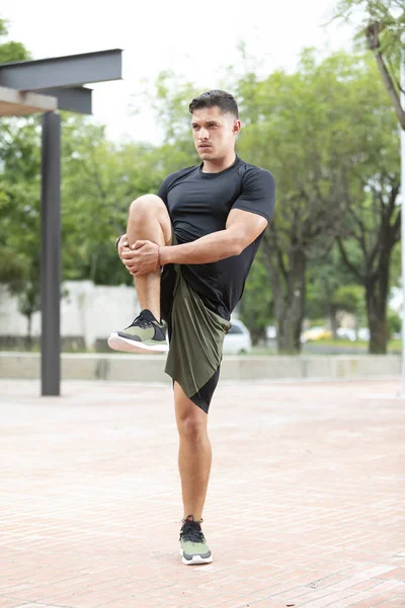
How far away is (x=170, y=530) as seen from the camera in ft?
19.9

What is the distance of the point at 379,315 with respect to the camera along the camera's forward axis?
33.0m

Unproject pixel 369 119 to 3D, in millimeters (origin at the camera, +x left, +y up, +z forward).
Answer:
(-4203, 4663, 27500)

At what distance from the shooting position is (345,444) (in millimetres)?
10945

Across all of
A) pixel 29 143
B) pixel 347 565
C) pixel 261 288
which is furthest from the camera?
pixel 261 288

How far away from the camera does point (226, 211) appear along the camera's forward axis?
5.06 meters

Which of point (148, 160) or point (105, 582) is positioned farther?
point (148, 160)

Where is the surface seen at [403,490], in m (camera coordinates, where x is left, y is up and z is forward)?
(-1.43, -1.33, 7.74)

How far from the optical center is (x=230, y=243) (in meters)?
4.87

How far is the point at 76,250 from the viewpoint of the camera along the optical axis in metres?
43.3

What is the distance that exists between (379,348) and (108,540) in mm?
27431

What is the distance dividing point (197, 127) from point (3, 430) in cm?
782

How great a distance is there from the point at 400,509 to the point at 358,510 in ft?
0.93

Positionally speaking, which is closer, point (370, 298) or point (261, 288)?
point (370, 298)

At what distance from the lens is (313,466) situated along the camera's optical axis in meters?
9.10

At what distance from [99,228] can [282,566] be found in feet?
96.6

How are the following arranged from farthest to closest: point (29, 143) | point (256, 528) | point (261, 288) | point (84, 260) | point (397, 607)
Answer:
point (261, 288)
point (84, 260)
point (29, 143)
point (256, 528)
point (397, 607)

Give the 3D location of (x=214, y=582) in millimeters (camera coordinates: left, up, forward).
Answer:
(-51, -1212, 4750)

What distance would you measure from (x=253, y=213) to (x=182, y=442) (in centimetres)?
113

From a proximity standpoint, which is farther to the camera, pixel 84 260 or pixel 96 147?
pixel 84 260

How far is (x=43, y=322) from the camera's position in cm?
1775

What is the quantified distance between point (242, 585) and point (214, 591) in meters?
0.18

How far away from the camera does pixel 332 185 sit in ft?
97.5
